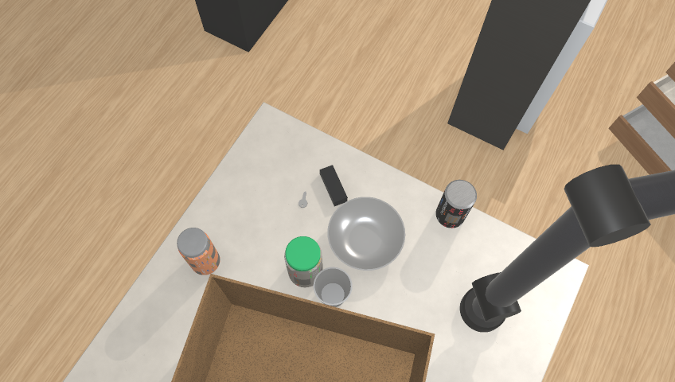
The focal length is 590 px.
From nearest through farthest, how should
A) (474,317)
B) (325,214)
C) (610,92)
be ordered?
(474,317) < (325,214) < (610,92)

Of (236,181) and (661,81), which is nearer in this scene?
(236,181)

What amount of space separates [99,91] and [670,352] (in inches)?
95.68

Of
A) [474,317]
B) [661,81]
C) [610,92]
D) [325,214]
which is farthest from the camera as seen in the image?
[610,92]

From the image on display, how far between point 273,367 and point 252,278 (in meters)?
0.191

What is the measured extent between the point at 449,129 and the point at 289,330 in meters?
1.445

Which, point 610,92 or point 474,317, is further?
point 610,92

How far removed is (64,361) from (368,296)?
4.430 feet

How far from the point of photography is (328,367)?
1174mm

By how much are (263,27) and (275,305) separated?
1757 millimetres

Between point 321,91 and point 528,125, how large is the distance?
2.825 feet

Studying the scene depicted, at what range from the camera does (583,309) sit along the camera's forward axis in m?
2.129

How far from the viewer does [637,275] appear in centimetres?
218.0

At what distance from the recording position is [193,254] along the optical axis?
3.695ft

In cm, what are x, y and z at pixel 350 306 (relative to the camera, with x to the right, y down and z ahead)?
(2.7, 24.2, 122.6)

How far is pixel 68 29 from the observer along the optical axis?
2.604 meters

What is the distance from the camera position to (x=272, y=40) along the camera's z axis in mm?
2591

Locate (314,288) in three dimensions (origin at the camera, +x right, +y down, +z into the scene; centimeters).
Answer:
(-4.5, 19.4, 116.4)

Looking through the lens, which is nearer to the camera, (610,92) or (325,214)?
(325,214)

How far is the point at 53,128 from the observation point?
2406mm

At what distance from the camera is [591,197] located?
0.678 m

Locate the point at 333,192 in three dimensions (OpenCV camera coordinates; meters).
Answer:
(-0.008, 0.004, 1.301)

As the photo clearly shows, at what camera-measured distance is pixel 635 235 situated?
7.355 ft
